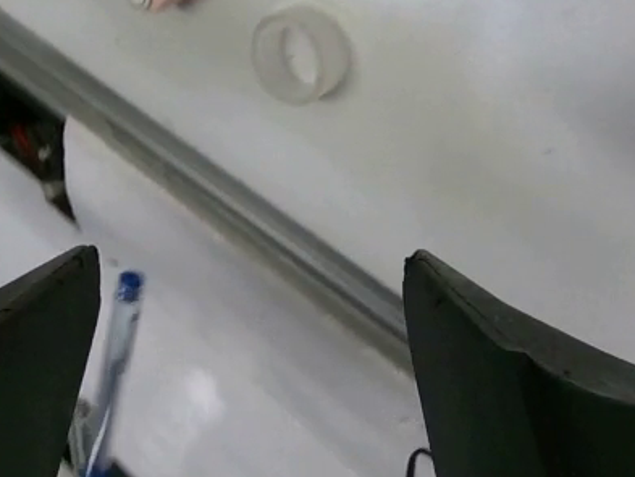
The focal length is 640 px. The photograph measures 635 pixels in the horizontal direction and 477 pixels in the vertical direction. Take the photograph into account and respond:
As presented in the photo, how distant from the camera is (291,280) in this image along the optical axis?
0.452 metres

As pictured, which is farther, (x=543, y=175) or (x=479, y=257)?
(x=479, y=257)

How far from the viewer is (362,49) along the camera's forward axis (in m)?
0.318

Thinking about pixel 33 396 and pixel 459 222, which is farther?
pixel 459 222

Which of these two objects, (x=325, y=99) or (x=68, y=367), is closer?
(x=68, y=367)

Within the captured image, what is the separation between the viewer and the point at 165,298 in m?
0.579

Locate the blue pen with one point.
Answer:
(110, 387)

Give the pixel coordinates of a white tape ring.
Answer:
(301, 55)

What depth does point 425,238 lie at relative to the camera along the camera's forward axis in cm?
36.0

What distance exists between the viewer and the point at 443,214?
0.342m

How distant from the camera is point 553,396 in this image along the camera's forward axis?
7.2 cm

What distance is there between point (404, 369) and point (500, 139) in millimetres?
182

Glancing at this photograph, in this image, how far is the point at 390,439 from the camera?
0.471 metres

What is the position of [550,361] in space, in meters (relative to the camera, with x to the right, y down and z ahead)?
(0.030, 0.016, 0.085)

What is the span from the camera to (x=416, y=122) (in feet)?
1.058

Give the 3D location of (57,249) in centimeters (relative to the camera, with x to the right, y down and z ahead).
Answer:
(-29.0, 1.3, 69.2)

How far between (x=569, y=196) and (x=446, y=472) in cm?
20.7

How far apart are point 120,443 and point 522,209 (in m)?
0.747

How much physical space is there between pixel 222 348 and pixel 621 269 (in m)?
0.353
